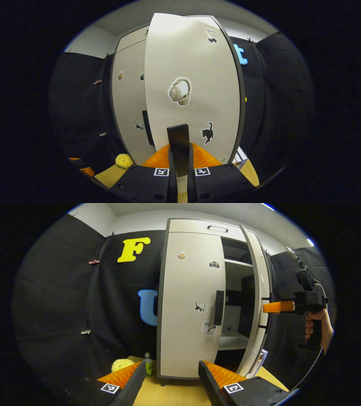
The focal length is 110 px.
How far away from the viewer does the small green bottle at pixel 147,364 sit?
That's 552 mm.

How far back from the lens is the surface at 169,276?
About 418 mm.

Need to know the nearer one: the surface at 213,385 or the yellow plush toy at pixel 121,364.
The surface at 213,385, I think.

closer to camera: the surface at 241,383 or the surface at 147,294?
The surface at 241,383, it seems.

If you stretched a string from the yellow plush toy at pixel 121,364 straight to the small green bottle at pixel 147,364, how long would it be?
Best guess: 175 mm.

Which is at less depth: the surface at 120,240 or the surface at 243,269?
The surface at 243,269 is closer.

What is the direct line distance between the surface at 147,294 and the surface at 125,334?
About 430 mm apart.

